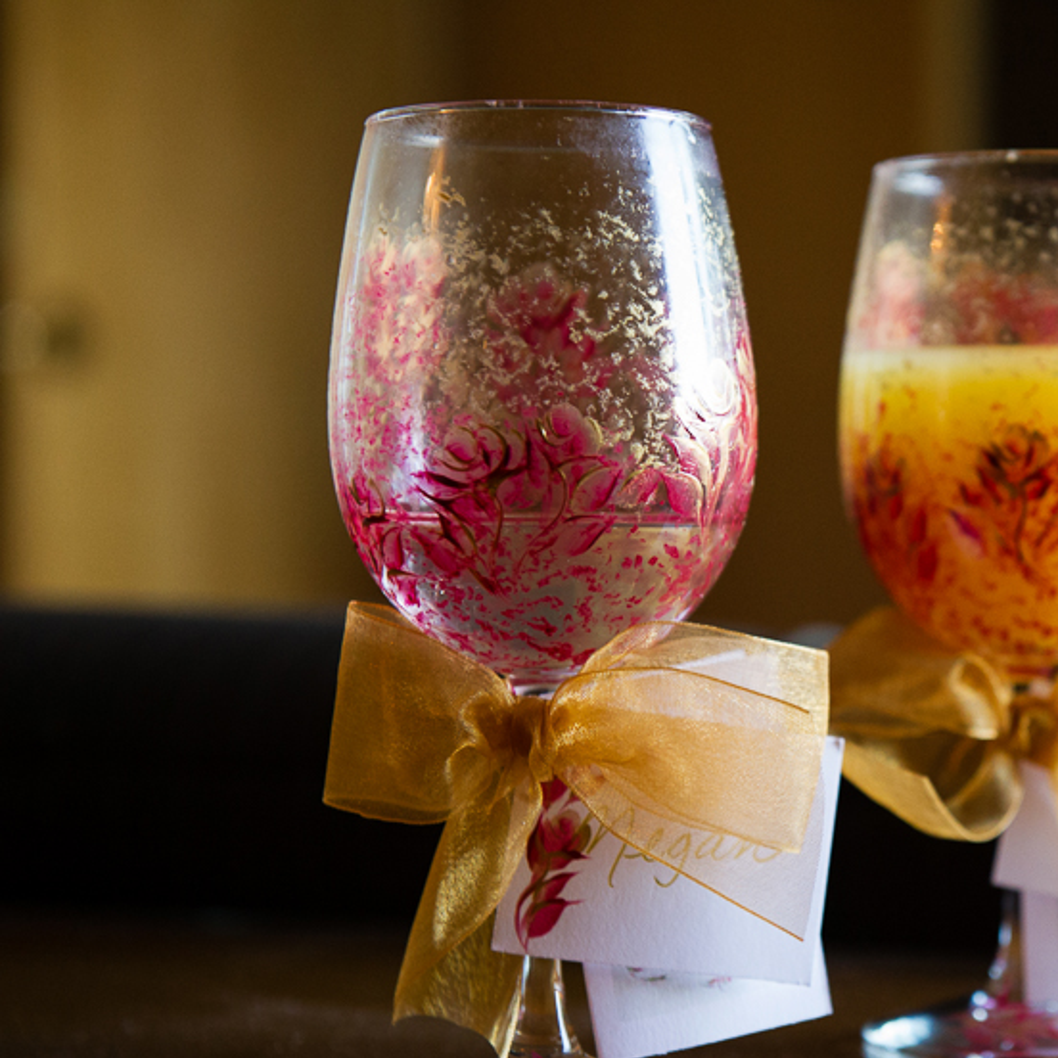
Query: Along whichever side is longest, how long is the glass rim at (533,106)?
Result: 65 millimeters
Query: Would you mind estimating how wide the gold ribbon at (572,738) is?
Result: 100 millimeters
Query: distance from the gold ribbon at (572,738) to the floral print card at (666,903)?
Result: 38 millimeters
